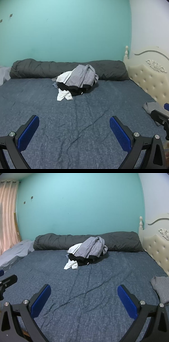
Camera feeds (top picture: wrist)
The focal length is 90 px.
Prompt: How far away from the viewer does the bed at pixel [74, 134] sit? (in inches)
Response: 15.6 in.

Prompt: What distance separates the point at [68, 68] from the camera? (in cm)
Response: 80.5 cm.

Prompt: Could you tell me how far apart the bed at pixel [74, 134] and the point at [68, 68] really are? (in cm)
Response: 59.6 cm.

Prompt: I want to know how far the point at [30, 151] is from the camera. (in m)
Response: 0.251 m.

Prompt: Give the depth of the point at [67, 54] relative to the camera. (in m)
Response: 0.863 m.

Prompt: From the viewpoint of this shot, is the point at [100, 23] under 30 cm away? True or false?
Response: False.

